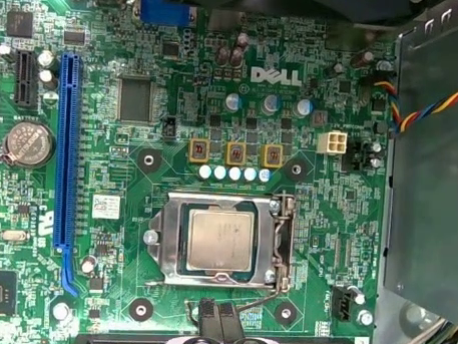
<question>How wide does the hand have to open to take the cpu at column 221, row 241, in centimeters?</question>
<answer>3.2 cm</answer>
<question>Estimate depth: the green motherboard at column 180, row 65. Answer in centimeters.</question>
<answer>19.7 cm</answer>
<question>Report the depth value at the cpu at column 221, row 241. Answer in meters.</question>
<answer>0.197 m</answer>
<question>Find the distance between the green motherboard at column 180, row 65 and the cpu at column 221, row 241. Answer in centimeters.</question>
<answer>8.9 cm</answer>
